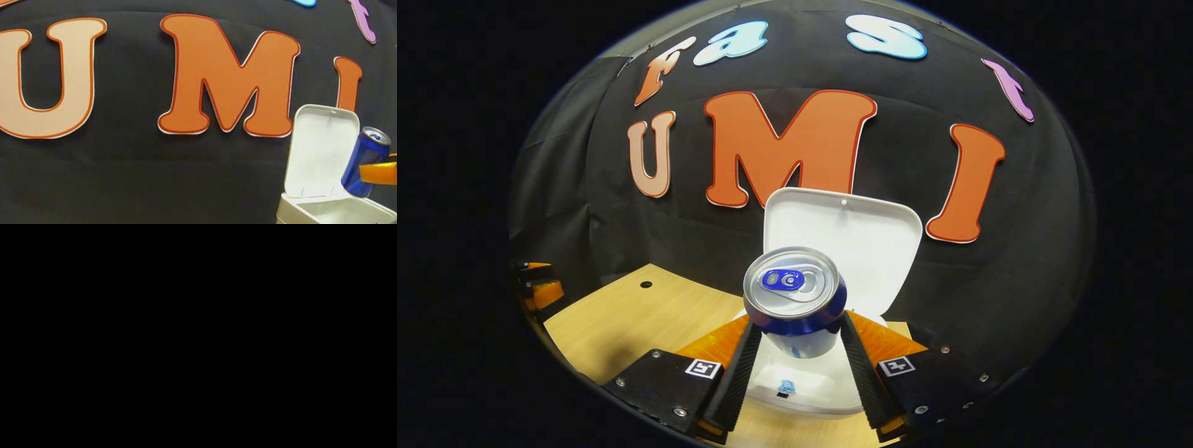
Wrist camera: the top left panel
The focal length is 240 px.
Along the camera's viewing axis, the point at (166, 216) is 53.1 cm out.
The camera depth at the point at (185, 83) is 52.7 cm.
Relative to the camera, the point at (254, 105) sits at a depth of 58.2 cm.
Of the point at (230, 127) and the point at (73, 164), the more distant from the viewpoint is the point at (230, 127).
In this image, the depth of the point at (39, 218) is roughly 42.9 cm.
The vector from the point at (73, 164) to the point at (224, 63) has a length of 43.0 cm.
distance from the point at (39, 218) to the point at (254, 105) is roughly 62.1 cm
The distance between the camera and the point at (224, 63) comes out to 55.5 cm.
